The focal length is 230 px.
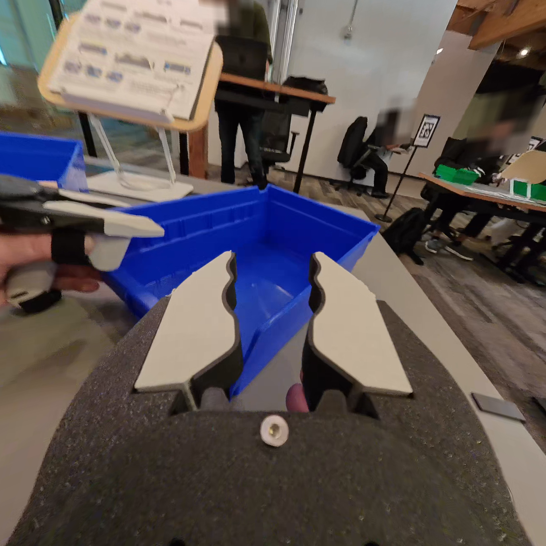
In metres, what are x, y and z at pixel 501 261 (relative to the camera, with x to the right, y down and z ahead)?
(2.374, -0.117, 2.383)

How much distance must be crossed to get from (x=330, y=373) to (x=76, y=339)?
261 mm

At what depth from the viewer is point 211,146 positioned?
386.9 centimetres

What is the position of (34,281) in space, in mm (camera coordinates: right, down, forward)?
(-217, 8, 209)

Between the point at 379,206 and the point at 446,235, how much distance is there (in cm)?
120.1

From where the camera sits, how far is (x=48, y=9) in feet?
14.095

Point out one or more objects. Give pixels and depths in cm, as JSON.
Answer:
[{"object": "grey counter", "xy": [413, 310], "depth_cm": 35.1}]

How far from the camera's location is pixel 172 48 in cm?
49.7

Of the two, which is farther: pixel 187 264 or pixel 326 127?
pixel 326 127

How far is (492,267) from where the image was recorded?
241.1 cm

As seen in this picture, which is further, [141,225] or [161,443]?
[141,225]

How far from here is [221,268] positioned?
108mm

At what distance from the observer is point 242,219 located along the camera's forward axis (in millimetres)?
389

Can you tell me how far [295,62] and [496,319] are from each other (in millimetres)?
4286

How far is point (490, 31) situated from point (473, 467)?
8.101 meters

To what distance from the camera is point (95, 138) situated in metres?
3.957

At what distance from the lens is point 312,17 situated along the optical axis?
330.4 cm

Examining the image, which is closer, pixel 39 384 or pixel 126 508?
pixel 126 508
